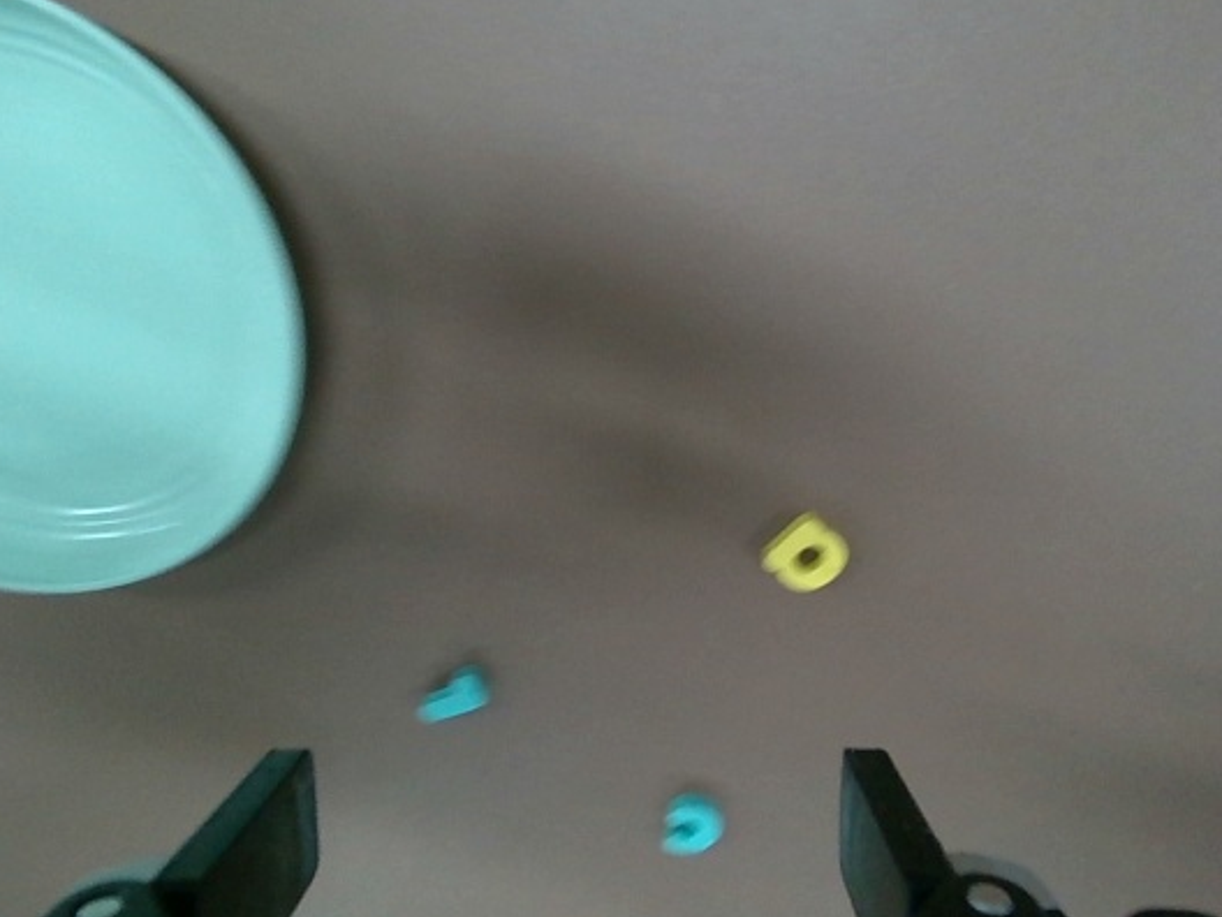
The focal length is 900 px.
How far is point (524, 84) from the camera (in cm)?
27.6
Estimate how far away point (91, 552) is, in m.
0.317
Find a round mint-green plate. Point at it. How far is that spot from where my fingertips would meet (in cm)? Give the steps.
Where the fingertips would meet: at (580, 768), depth ≈ 16.4 cm
Round mint-green plate: at (49, 304), depth ≈ 29.9 cm
Ahead = object depth - fingertip depth = 29.9 - 16.4 = 13.5 cm
Right of the fingertips ≈ -18.7 cm
Down from the fingertips ≈ -10.4 cm
Total distance = √(ahead² + right² + down²) = √(13.5² + (-18.7)² + (-10.4)²) = 25.3 cm
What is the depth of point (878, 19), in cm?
26.8
